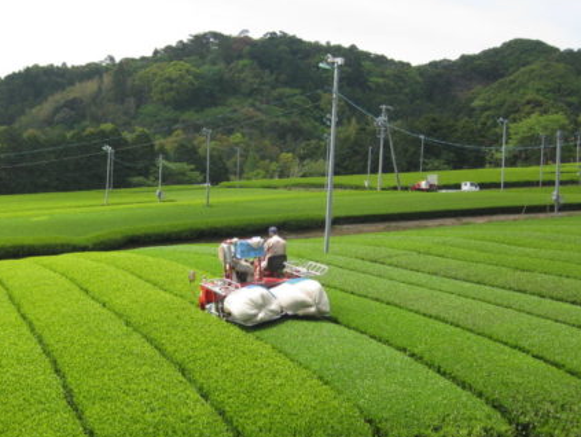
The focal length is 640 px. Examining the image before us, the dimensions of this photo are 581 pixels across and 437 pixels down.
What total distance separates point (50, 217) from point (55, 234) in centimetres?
859

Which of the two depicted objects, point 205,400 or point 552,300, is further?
point 552,300

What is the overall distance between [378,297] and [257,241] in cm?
363

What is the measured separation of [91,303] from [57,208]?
147ft

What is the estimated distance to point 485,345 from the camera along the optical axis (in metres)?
12.8

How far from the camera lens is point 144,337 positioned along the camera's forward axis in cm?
1274

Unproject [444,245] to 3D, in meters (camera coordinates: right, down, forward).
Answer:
(6.30, 1.13, 26.75)

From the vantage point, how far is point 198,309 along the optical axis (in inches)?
574

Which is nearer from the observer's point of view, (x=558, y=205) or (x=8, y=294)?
(x=8, y=294)

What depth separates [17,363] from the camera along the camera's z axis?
35.5ft

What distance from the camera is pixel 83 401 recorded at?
373 inches

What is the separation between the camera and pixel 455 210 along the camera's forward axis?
42.4 meters

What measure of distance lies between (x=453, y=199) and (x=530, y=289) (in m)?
30.2

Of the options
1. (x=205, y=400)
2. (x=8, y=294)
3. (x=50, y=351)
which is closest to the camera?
(x=205, y=400)

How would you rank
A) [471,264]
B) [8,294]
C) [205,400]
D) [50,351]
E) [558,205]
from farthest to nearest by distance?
[558,205] > [471,264] > [8,294] > [50,351] > [205,400]

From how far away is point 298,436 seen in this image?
8837mm

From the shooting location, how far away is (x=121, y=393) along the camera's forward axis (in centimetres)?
976

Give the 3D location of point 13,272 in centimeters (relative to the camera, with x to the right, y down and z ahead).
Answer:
(-887, 173, 1962)

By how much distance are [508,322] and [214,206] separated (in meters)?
35.7

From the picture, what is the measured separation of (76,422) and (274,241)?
710cm

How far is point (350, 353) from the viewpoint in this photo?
39.5ft

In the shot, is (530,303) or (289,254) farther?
(289,254)

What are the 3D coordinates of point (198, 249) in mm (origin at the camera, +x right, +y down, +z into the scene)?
(-3962, 1335, 27017)
